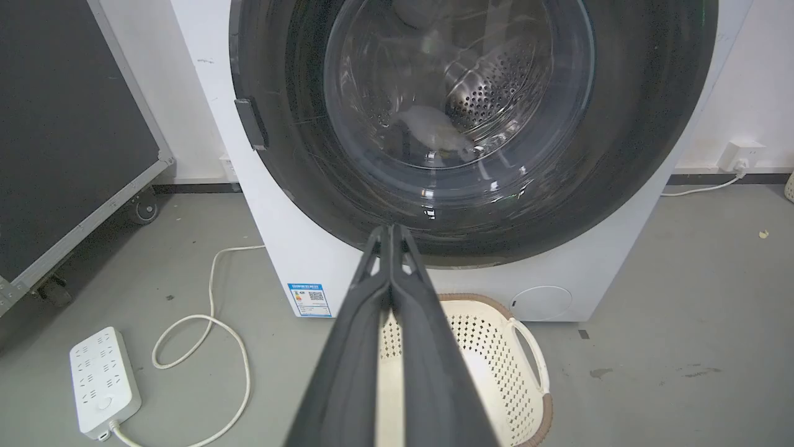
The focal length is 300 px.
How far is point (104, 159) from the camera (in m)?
0.832
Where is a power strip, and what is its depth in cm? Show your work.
Pixel: (102, 379)
Edge pixels: (73, 393), (133, 375)
Size in the image = √((133 - 73)² + (393 - 375)²) = 63 px
Actual size ≈ 11.7 cm
Distance from the camera = focal length × actual size / size in the image = 300 × 11.7 / 63 = 55.7 cm
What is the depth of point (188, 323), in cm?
69.8
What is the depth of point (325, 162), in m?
0.394
